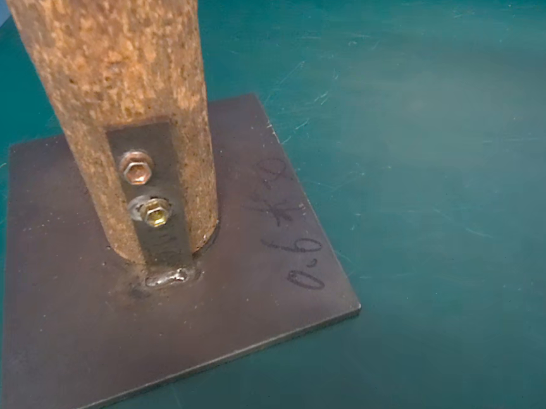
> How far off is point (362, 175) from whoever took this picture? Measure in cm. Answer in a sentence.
The camera sees point (362, 175) at a depth of 22.0 cm.
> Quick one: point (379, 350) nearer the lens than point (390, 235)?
Yes
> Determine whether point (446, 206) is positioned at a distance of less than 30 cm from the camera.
Yes
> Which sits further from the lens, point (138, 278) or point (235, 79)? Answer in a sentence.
Measured from the camera, the farther of point (235, 79) and point (138, 278) is point (235, 79).
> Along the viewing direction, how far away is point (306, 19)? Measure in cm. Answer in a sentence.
In camera coordinates, point (306, 19) has a depth of 29.7 cm.
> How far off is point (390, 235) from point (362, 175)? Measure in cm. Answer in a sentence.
In the real scene, point (362, 175) and point (390, 235) are separated by 3.5 cm, point to point.
